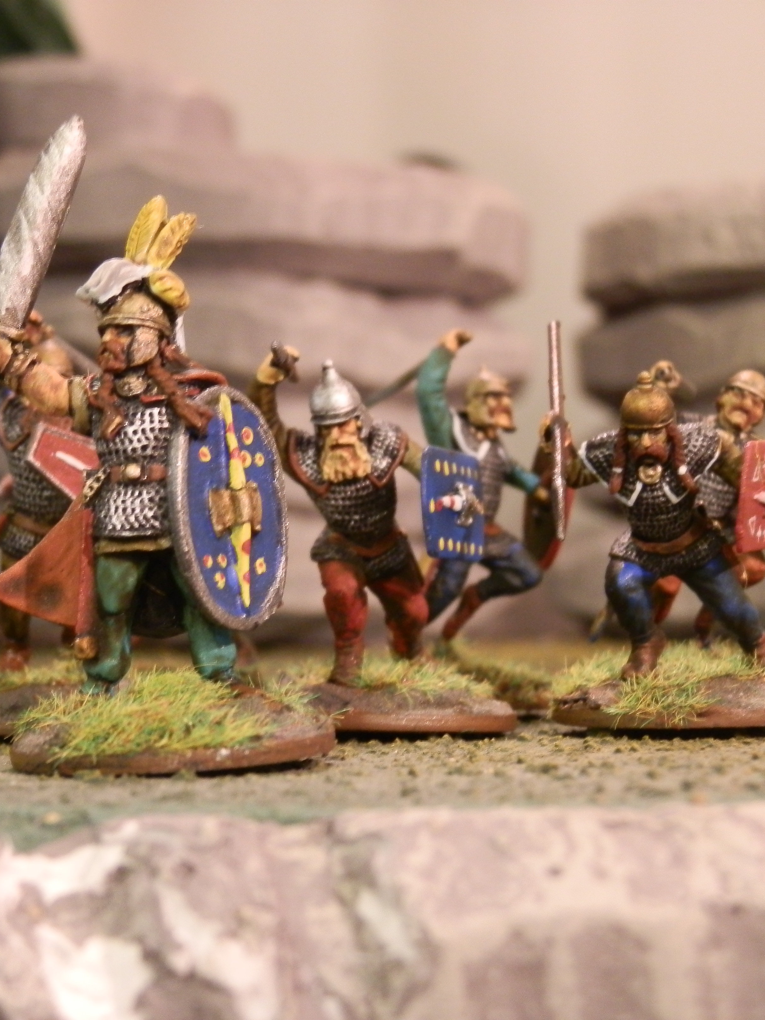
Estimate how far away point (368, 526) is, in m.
0.205
